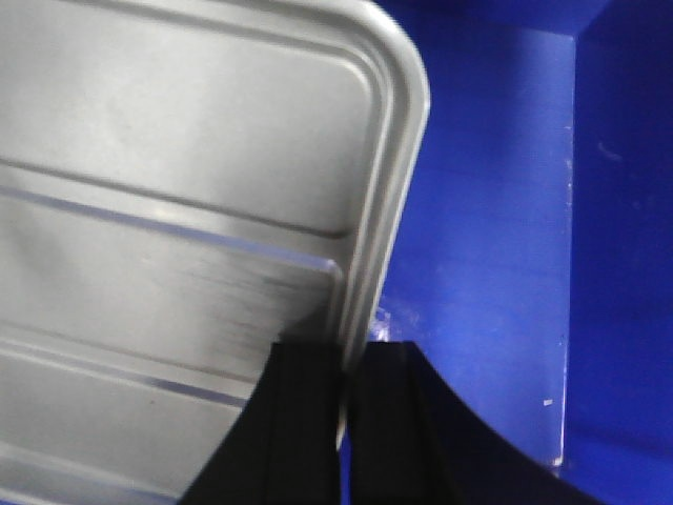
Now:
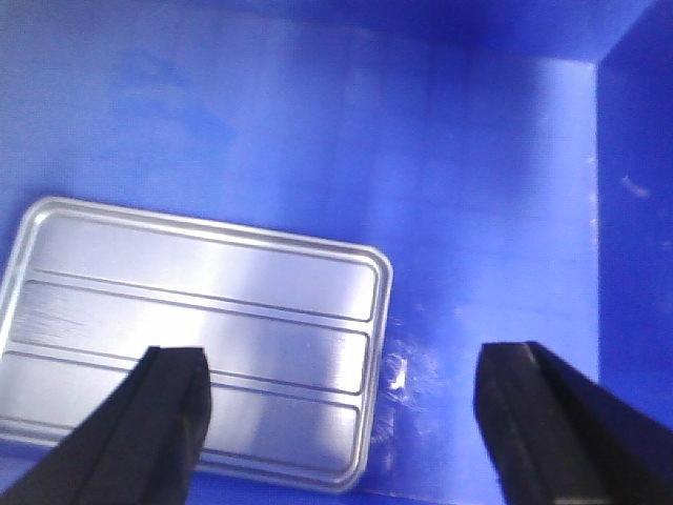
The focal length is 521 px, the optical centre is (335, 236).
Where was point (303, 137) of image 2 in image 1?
hidden
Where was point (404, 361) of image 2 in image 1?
[387, 314]
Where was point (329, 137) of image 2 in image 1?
hidden
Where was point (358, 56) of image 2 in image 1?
hidden
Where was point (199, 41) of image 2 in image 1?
out of view
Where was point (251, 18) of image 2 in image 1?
out of view
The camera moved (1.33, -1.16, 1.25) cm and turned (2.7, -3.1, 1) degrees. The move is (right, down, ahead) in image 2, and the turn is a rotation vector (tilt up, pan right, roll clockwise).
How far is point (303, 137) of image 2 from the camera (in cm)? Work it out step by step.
Match in image 1: hidden, so can't triangulate
Depth by eye ≈ 37.2 cm
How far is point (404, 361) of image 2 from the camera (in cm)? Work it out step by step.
Match in image 1: (387, 314)
Lens distortion: small
With the camera's turn undone = (387, 314) rotated by (-2.7, 3.1, -1) degrees = (418, 339)
Parallax in y = 339 - 361 = -22 px
Pixels from centre = 339 - 236 = 103 px
Depth = (focal length × move down - pixels from centre × move ahead) / parallax = (521 × (-1.16) - 103 × 1.25) / (-22) = (-604.36 - 128.75) / (-22) = -733.11 / (-22) = 33.3 cm
